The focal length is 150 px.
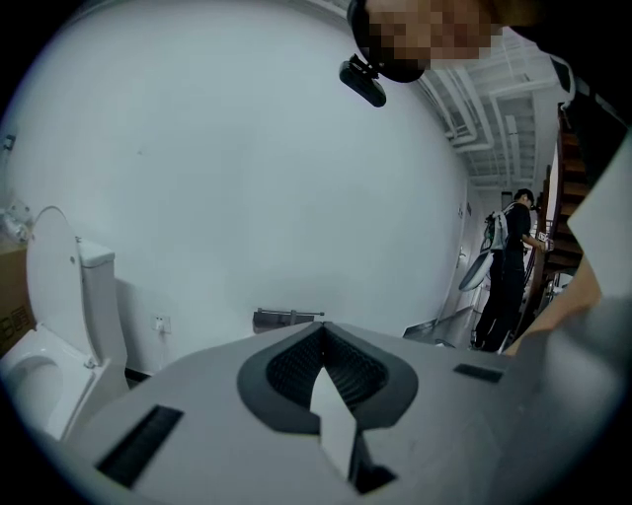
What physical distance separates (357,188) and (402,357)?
72.8 cm

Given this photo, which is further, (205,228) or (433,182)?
(433,182)

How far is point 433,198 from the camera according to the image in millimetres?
1037

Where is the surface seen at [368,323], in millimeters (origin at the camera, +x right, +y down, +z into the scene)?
(315, 454, 859)

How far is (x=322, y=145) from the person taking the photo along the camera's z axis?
56.7cm

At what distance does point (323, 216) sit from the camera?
2.035 ft

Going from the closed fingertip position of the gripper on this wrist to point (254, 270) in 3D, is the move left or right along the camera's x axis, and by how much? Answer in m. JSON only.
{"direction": "left", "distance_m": 0.251}

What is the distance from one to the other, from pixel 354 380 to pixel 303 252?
21.53 inches

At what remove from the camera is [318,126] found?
0.544m

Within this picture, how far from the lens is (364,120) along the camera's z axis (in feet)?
2.112

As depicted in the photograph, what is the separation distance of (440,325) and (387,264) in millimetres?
1604

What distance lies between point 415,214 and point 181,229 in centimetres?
127.5

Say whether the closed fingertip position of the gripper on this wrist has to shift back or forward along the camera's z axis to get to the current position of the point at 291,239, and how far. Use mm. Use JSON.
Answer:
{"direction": "forward", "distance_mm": 467}

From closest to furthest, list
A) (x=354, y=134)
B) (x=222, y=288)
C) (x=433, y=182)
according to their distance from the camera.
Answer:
(x=222, y=288) < (x=354, y=134) < (x=433, y=182)

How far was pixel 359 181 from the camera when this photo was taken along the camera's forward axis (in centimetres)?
67.7

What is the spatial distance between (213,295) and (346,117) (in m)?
0.999

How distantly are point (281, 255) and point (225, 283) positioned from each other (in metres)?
0.238

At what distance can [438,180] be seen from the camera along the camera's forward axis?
3.533 ft

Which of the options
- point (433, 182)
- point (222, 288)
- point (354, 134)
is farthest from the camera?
point (433, 182)

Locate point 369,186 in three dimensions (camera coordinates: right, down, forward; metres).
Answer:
(0.262, -0.332, 0.708)

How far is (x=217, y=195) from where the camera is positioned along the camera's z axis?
0.436m

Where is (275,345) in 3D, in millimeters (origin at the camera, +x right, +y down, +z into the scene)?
(-24, 53, 73)

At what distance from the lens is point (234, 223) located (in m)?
0.477

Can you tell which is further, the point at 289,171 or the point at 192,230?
the point at 289,171

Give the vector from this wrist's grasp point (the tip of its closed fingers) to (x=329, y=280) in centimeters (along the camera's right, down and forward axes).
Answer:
(4.1, 8.4, 57.2)

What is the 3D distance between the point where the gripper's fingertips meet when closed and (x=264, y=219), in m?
0.490
